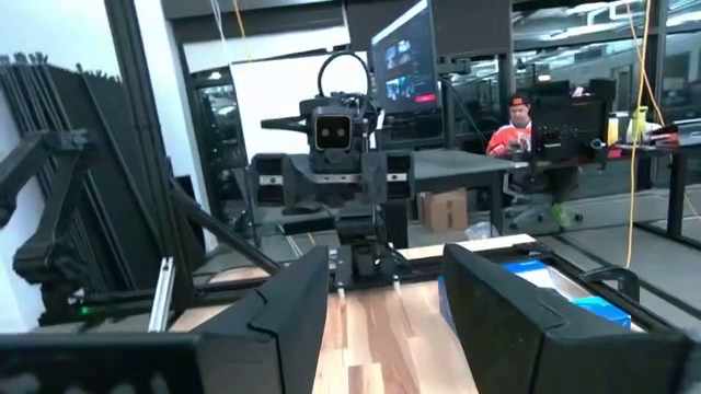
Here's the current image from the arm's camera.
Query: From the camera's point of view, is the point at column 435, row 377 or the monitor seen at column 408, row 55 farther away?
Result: The monitor seen at column 408, row 55, it's more distant.
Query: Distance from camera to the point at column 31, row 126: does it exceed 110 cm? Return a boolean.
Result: true
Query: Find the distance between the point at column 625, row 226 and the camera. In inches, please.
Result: It's roughly 116.9 in from the lens.
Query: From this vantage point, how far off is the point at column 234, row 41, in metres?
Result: The depth is 3.162 m.
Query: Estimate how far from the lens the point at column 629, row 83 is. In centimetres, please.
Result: 345.9 cm or so.
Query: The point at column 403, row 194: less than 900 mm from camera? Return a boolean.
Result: true
